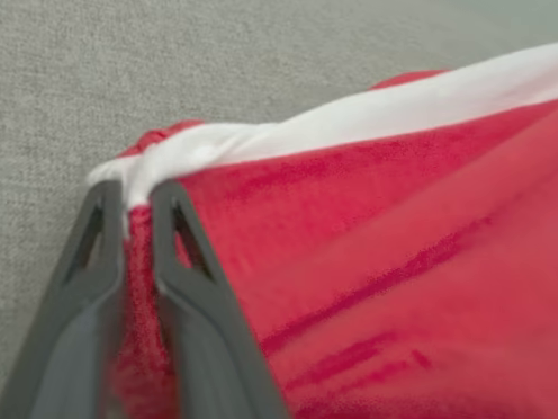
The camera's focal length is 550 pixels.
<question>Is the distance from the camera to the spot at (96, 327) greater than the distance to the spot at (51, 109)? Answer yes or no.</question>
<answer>No.</answer>
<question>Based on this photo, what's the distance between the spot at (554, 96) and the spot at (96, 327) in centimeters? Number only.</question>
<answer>20.1</answer>
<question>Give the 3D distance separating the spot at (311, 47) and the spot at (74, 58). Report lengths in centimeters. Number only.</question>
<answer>10.5</answer>
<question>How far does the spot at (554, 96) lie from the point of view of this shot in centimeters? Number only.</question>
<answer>22.1</answer>
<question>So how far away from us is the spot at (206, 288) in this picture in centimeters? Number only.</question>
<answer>8.1</answer>
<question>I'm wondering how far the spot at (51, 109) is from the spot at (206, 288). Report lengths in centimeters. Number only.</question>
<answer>8.2</answer>
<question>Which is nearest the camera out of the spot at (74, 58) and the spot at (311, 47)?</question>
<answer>spot at (74, 58)</answer>
